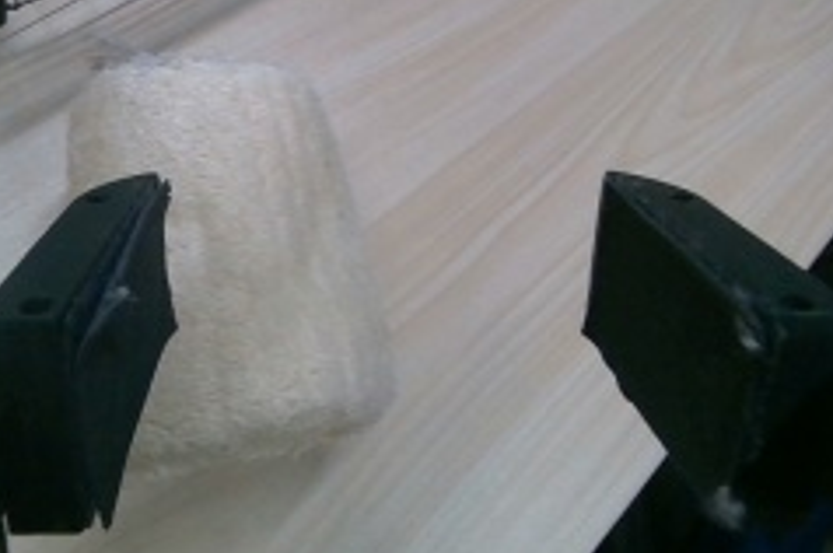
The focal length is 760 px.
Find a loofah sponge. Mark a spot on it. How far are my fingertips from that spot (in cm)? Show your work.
Where the fingertips would meet: pixel (373, 229), depth ≈ 11.4 cm
Loofah sponge: pixel (274, 379), depth ≈ 12.8 cm
Ahead = object depth − fingertip depth = 12.8 − 11.4 = 1.4 cm
Right of the fingertips ≈ -1.5 cm
Down from the fingertips ≈ 2.6 cm
Straight-line distance = √(ahead² + right² + down²) = √(1.4² + (-1.5)² + 2.6²) = 3.3 cm
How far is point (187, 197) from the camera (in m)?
0.142
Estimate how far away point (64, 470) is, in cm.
7.1
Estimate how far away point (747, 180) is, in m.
0.277
